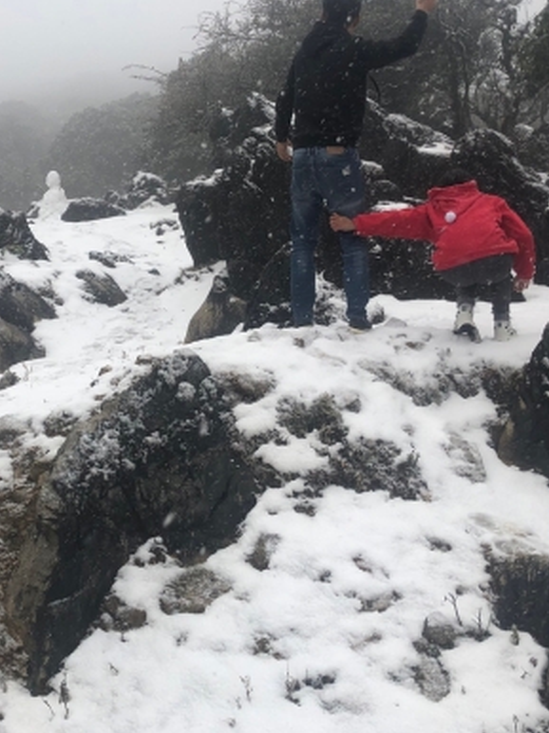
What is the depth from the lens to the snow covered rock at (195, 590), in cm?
355.7
